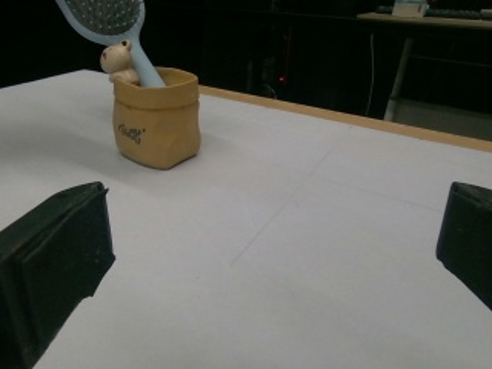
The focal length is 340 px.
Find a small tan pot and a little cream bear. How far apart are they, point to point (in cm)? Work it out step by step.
Small tan pot: at (156, 111), depth ≈ 28.1 cm
Little cream bear: at (116, 56), depth ≈ 28.4 cm
Gap across the image ≈ 6.0 cm
Depth gap = 28.4 − 28.1 = 0.3 cm
Straight-line distance = √(gap across the image² + depth gap²) = √(6.0² + 0.3²) = 6.0 cm
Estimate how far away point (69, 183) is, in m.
0.285
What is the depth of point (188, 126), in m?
0.305
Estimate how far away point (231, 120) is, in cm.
42.7
